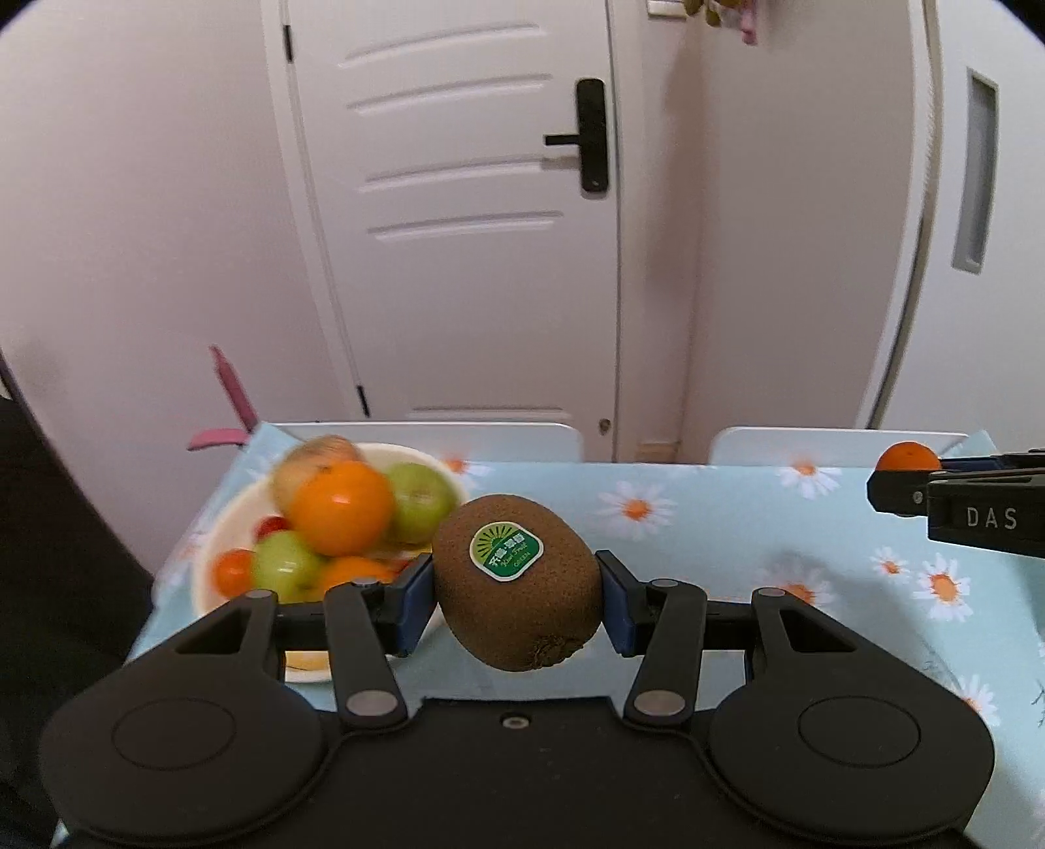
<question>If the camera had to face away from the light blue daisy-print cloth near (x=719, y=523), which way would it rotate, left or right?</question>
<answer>left</answer>
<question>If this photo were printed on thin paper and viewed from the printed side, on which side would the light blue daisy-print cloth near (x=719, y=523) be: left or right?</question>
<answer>right</answer>
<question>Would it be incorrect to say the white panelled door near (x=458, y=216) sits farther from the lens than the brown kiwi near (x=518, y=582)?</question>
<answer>no</answer>
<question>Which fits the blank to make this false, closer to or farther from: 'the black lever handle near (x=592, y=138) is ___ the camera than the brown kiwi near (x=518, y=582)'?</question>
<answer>closer to</answer>
